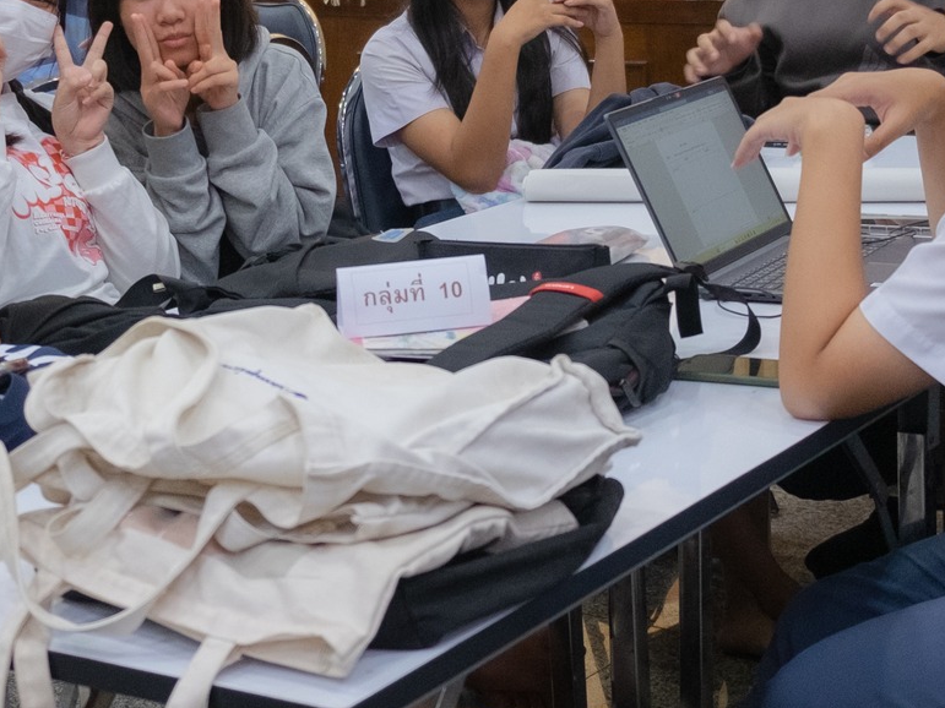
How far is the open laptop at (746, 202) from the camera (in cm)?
224.2
